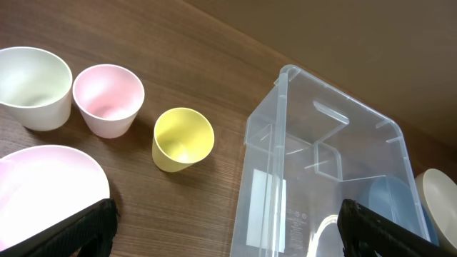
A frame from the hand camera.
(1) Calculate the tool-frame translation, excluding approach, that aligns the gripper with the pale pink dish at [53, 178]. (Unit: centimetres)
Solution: left: 21 and down: 10
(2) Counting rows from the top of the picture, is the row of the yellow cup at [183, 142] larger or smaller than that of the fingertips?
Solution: smaller
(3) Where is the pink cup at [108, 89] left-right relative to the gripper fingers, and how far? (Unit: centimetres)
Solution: left: 16
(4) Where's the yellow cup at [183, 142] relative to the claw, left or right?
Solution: left
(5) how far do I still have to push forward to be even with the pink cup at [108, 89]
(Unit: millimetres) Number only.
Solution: 236
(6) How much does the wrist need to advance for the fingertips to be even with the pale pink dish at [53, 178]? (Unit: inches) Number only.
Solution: 6
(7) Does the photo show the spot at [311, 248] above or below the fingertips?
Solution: below
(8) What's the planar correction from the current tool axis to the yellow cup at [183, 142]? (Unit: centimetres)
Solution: left: 7 and down: 11
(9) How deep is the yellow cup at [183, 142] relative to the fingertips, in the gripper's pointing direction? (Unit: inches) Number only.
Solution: 10
